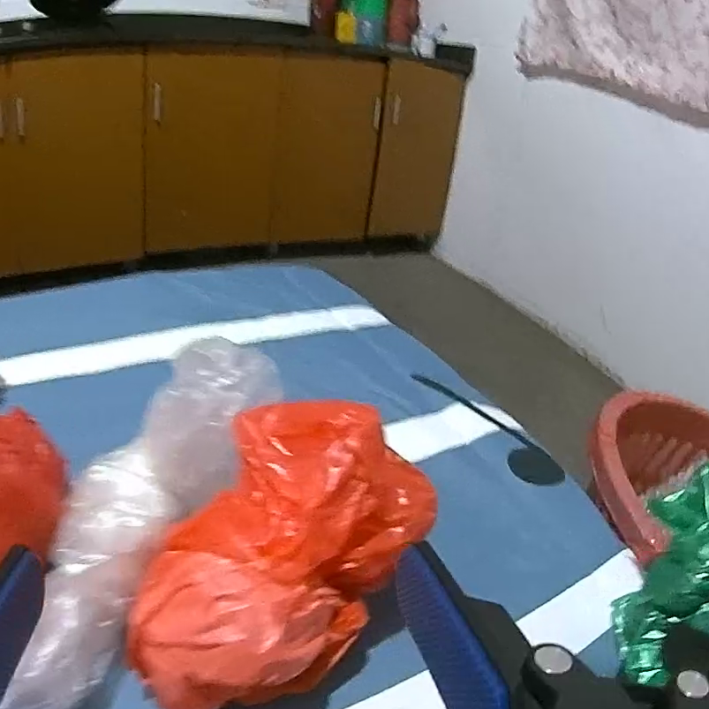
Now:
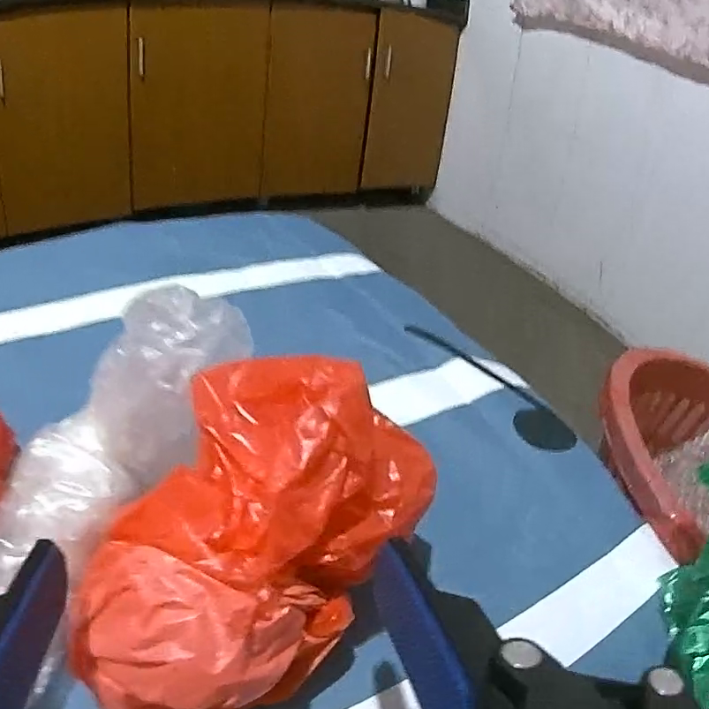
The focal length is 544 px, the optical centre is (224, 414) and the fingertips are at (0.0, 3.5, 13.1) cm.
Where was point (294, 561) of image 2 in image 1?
[323, 566]
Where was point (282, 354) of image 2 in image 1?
[309, 398]
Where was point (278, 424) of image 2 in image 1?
[309, 456]
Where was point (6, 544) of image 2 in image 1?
[70, 553]
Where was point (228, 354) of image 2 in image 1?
[263, 397]
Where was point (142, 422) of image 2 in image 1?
[188, 453]
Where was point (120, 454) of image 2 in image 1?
[167, 480]
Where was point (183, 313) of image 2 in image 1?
[225, 360]
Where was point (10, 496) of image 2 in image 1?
[72, 513]
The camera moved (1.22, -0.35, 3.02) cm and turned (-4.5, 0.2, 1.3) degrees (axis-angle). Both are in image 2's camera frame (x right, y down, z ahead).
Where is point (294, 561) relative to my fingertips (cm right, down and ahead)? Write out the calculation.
Same point in image 1: (323, 566)
Lens distortion: small
Without the rotation = (323, 566) rotated by (4.5, -0.2, -1.3) degrees = (322, 519)
Disparity in y = 519 - 561 = -42 px
Pixels from centre = 519 - 414 = 105 px
Depth = (focal length × move down - pixels from centre × move ahead) / disparity = (544 × (-0.35) - 105 × 3.02) / (-42) = (-190.4 - 317.1) / (-42) = -507.5 / (-42) = 12.1 cm
Right of the camera = (x - centre x) × depth / focal length = (294 - 224) × 12.1 / 544 = 1.6 cm
Down from the camera = (y - centre y) × depth / focal length = (561 - 414) × 12.1 / 544 = 3.3 cm
Offset = (right, down, depth) - fingertips = (1.6, 3.3, 12.1) - (0.0, 3.5, 13.1) = (1.6, -0.2, -1.0) cm
Between the fingers? yes
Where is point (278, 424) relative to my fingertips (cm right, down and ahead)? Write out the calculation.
Same point in image 1: (309, 456)
Lens distortion: small
Without the rotation = (309, 456) rotated by (4.5, -0.2, -1.3) degrees = (307, 411)
Disparity in x = 307 - 278 = 29 px
Pixels from centre = 307 - 224 = 83 px
Depth = (focal length × move right - pixels from centre × move ahead) / disparity = (544 × 1.22 - 83 × 3.02) / 29 = (663.68 - 250.66) / 29 = 413.02 / 29 = 14.2 cm
Right of the camera = (x - centre x) × depth / focal length = (278 - 224) × 14.2 / 544 = 1.4 cm
Down from the camera = (y - centre y) × depth / focal length = (424 - 414) × 14.2 / 544 = 0.3 cm
Offset = (right, down, depth) - fingertips = (1.4, 0.3, 14.2) - (0.0, 3.5, 13.1) = (1.4, -3.2, 1.1) cm
Between the fingers? no
